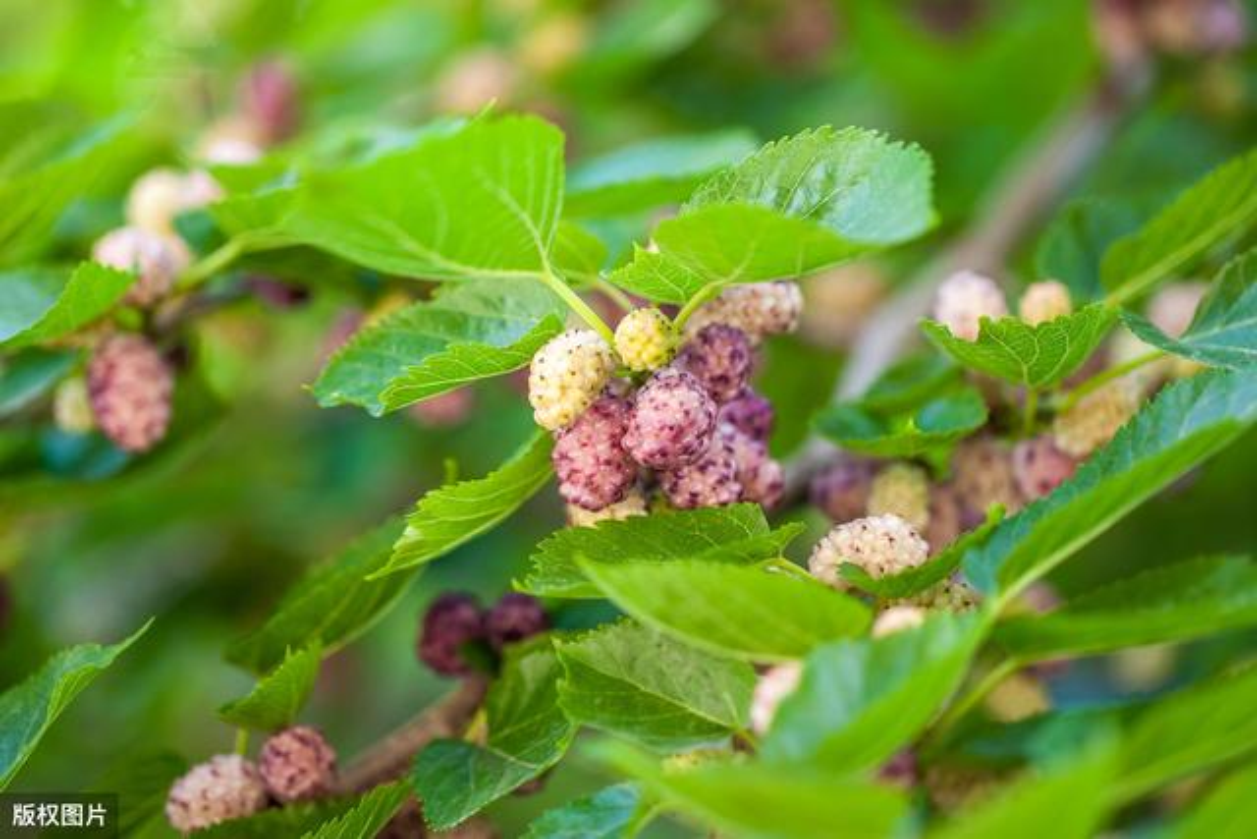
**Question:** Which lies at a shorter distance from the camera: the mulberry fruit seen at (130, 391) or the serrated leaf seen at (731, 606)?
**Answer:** serrated leaf

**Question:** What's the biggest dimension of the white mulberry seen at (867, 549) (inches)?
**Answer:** 0.7

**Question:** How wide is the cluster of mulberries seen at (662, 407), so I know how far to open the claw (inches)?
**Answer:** 1.6

